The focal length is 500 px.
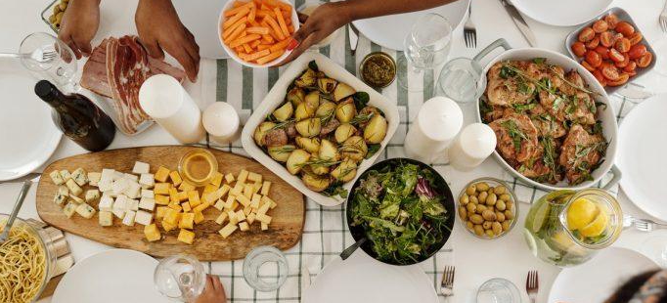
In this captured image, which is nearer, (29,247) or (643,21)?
(29,247)

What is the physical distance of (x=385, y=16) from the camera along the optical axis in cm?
135

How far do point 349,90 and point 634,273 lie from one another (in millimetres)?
904

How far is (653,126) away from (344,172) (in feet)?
3.01

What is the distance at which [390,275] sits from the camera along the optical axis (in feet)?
4.36

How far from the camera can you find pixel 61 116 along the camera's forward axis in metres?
1.24

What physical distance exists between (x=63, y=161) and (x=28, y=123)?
155 millimetres

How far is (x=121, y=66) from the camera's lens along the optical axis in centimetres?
131

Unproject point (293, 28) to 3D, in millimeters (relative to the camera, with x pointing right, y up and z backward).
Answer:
(-100, 311, -1265)

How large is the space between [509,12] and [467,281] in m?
0.78

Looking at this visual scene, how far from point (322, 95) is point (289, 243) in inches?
15.9

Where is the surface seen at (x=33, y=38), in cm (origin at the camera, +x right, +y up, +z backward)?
(-76, 29, -126)

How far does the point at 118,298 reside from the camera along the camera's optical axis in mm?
1321

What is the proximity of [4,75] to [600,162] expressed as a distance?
5.45 feet

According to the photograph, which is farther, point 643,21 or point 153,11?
point 643,21

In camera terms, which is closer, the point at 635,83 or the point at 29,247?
the point at 29,247

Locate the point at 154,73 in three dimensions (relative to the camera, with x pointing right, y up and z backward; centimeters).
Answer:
(-49, 21, -137)

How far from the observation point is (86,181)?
1.35 m

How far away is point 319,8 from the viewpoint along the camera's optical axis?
4.01ft

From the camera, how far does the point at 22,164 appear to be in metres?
1.37

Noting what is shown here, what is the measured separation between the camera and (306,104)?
1309mm
